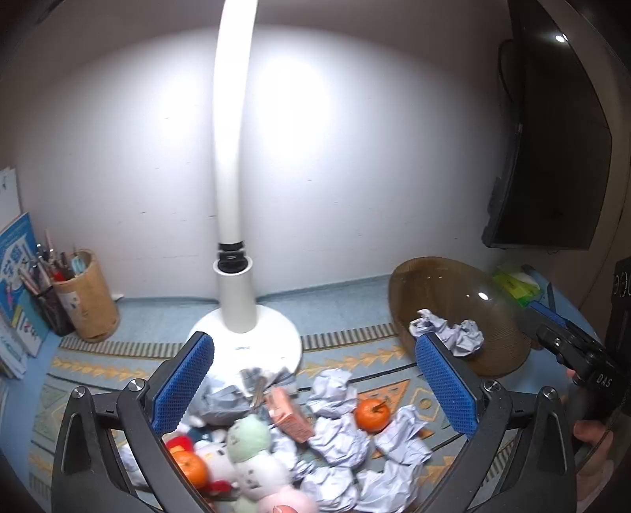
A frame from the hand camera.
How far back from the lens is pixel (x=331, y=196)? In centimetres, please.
Approx. 34.6 centimetres.
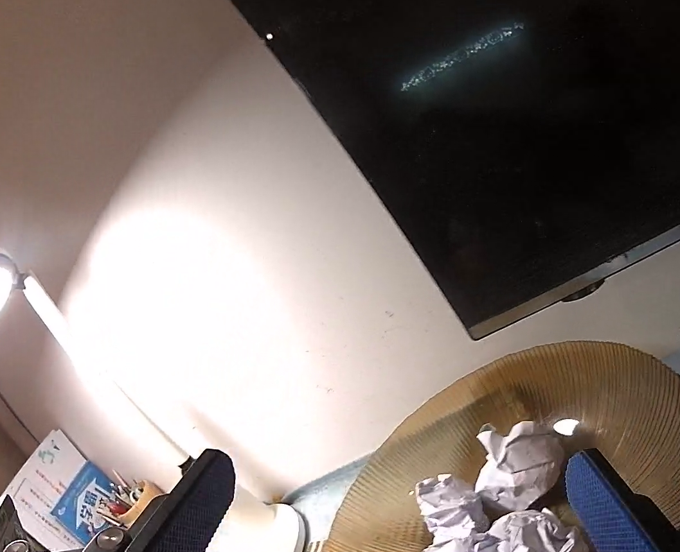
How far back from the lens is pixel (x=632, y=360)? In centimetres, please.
Approx. 20.8 centimetres.
